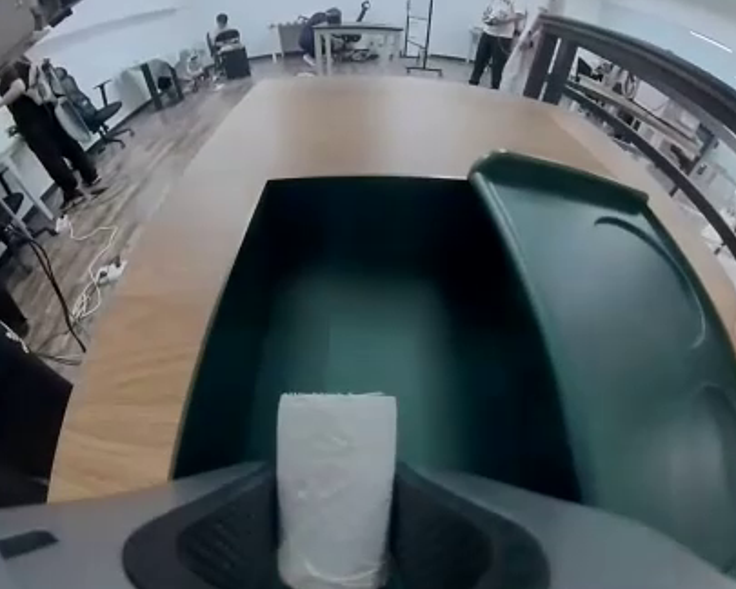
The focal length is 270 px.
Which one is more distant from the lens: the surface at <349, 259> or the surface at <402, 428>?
My answer is the surface at <349, 259>.
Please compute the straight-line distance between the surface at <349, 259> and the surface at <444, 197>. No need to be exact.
~76 mm
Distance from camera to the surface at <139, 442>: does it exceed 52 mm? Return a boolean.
True
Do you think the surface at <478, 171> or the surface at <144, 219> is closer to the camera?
It's the surface at <478, 171>.
